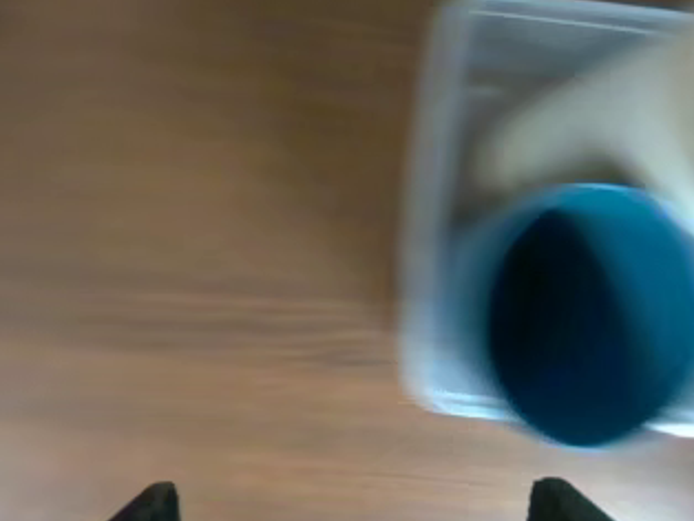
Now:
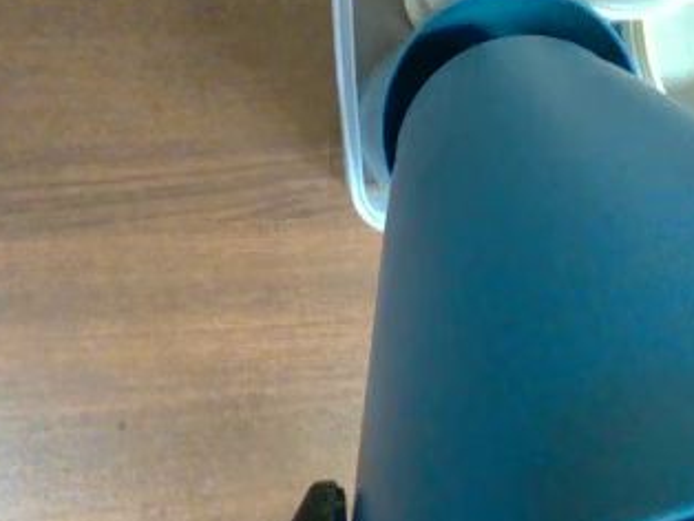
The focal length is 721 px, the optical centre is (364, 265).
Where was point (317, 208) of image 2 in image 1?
[368, 360]
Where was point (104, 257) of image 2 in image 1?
[157, 378]
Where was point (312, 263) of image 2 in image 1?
[357, 412]
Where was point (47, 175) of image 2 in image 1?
[117, 293]
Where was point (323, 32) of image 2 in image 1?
[401, 191]
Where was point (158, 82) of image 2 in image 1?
[236, 219]
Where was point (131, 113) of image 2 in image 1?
[206, 245]
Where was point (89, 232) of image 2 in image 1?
[147, 353]
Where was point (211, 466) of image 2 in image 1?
out of view
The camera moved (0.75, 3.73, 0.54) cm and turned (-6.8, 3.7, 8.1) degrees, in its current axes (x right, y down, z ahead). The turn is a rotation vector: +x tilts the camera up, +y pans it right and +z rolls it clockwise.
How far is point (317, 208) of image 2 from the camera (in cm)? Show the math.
In image 1: (368, 360)
Lens distortion: small
Without the rotation = (368, 360) rotated by (6.8, -3.7, -8.1) degrees = (329, 276)
Parallax in y = 276 - 208 = 68 px
Pixels from centre = 276 - 265 = 11 px
Depth = (focal length × move down - pixels from centre × move ahead) / parallax = (721 × 3.73 - 11 × 0.54) / 68 = (2689.33 - 5.94) / 68 = 2683.39 / 68 = 39.5 cm
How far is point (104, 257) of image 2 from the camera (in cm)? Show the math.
In image 1: (157, 378)
Lens distortion: small
Without the rotation = (157, 378) rotated by (6.8, -3.7, -8.1) degrees = (121, 325)
Parallax in y = 325 - 257 = 68 px
Pixels from centre = 325 - 265 = 60 px
Depth = (focal length × move down - pixels from centre × move ahead) / parallax = (721 × 3.73 - 60 × 0.54) / 68 = (2689.33 - 32.4) / 68 = 2656.93 / 68 = 39.1 cm
